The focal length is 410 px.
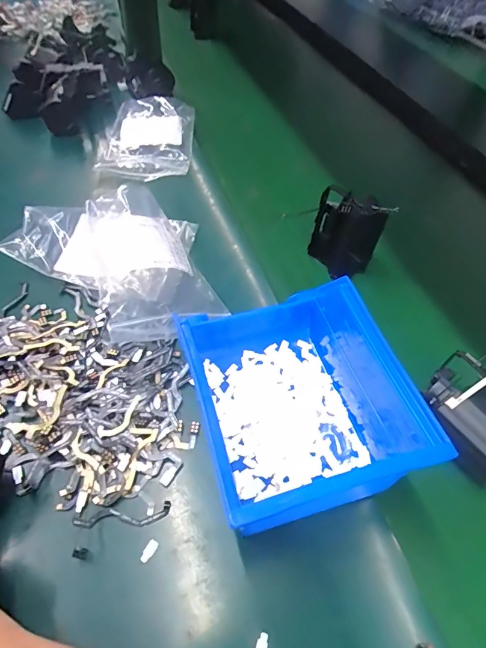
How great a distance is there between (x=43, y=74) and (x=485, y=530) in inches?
25.50

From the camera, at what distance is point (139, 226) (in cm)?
31.7

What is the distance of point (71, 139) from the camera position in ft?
1.599

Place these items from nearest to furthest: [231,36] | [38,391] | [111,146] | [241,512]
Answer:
[241,512] < [38,391] < [111,146] < [231,36]

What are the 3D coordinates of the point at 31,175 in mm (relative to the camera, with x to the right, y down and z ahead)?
(-217, -152, 419)

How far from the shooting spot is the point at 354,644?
0.197m

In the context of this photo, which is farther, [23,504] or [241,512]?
[23,504]

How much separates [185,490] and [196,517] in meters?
0.017

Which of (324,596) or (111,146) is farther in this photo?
(111,146)

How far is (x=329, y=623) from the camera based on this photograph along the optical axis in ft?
0.662

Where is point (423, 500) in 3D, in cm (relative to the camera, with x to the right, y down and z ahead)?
(10.9, 10.6, 24.6)

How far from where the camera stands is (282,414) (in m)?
0.266

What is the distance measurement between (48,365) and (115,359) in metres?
0.045

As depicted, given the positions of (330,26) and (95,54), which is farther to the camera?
(330,26)

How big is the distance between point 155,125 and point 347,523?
45.7 cm

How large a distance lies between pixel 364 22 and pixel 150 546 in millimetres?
1766

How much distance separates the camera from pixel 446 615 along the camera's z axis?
21.4 cm

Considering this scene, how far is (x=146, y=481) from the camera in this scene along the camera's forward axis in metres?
0.243

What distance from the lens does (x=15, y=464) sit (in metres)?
0.248

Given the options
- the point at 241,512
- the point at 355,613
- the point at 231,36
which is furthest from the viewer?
the point at 231,36

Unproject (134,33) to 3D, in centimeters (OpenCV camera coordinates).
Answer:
(-15.0, -40.1, 56.5)

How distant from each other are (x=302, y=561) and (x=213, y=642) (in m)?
0.058

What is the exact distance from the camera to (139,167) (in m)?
0.453
